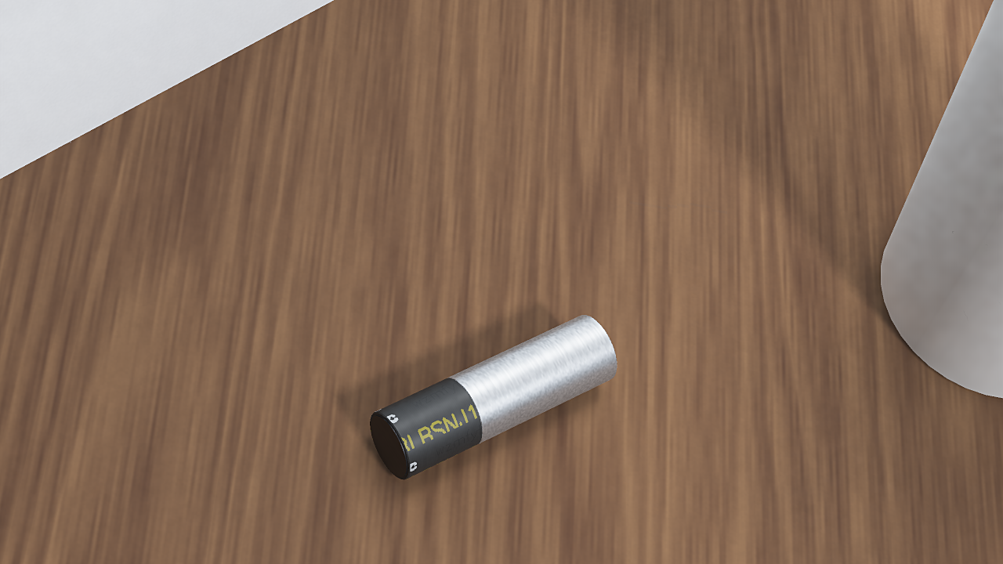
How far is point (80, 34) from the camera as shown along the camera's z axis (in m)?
0.431

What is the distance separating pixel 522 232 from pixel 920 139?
0.100 metres

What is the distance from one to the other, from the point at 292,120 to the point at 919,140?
0.143 meters

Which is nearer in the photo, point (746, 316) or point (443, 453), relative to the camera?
point (443, 453)

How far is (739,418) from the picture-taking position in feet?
1.500

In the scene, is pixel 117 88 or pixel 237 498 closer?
pixel 237 498

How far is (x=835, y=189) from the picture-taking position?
0.494 meters

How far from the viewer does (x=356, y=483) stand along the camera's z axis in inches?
17.00

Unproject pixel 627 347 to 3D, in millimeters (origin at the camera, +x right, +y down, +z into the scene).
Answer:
(26, 14, 461)

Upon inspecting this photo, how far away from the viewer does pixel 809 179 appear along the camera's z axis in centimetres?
49.4

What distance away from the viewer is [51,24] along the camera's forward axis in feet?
1.383

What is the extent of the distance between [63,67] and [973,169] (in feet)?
0.581

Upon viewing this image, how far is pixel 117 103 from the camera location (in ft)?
1.515

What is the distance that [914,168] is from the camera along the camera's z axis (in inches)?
19.74

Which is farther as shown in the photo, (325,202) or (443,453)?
(325,202)

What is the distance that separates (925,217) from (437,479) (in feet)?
0.367

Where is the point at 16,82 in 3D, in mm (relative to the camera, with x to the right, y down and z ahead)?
(-93, -38, 429)

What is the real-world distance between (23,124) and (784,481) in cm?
16.8

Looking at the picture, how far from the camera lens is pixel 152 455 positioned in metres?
0.426

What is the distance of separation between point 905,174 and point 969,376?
55 mm

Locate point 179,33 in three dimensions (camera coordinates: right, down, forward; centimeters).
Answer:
(-6.6, -5.1, 45.8)
